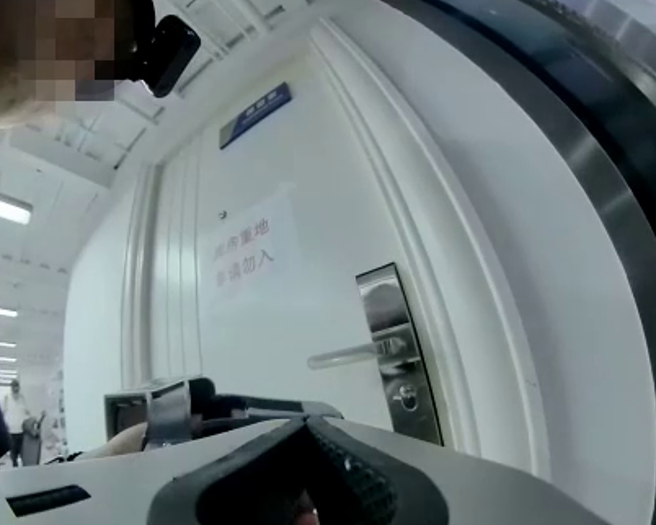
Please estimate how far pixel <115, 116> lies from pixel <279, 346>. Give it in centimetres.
~185.5 cm

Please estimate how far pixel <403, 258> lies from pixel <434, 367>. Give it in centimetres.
~17.1 cm

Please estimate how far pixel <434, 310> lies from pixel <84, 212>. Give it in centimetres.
~270.7 cm

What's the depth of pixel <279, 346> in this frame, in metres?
~0.441 m

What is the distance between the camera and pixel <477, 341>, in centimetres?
~27.4 cm

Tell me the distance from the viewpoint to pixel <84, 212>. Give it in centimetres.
~161.2 cm

